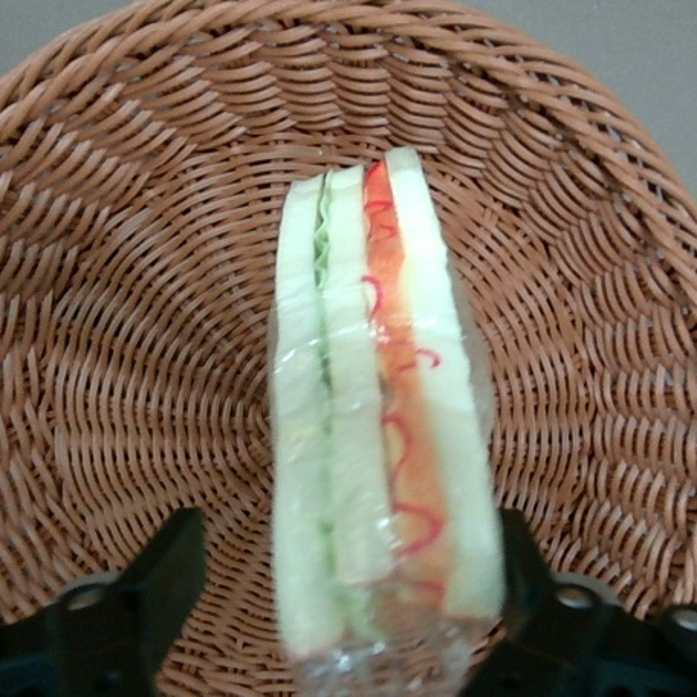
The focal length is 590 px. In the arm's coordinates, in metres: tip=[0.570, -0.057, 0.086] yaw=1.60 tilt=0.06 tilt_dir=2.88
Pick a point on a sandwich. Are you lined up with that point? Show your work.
Sandwich: pixel (382, 468)
Going straight down, the gripper lands at: (353, 528)
Offset right in the picture ≈ 0.009 m
Offset up in the picture ≈ 0.026 m
Picture right, in the arm's axes = (cos(yaw), sin(yaw)) = (cos(1.60), sin(1.60)) = (-0.029, 1.000)
Picture up, in the arm's axes = (-sin(yaw), cos(yaw)) = (-1.000, -0.029)
Move = offset right × picture right + offset up × picture up = 0.009 × (-0.029, 1.000) + 0.026 × (-1.000, -0.029) = (-0.026, 0.008) m
Goal = tip + move = (0.570, -0.057) + (-0.026, 0.008) = (0.544, -0.049) m
Distance to move = √((-0.026)² + 0.008²) = 0.027 m
Lined up (within 0.02 m)? 0.027 ≥ 0.02, so no
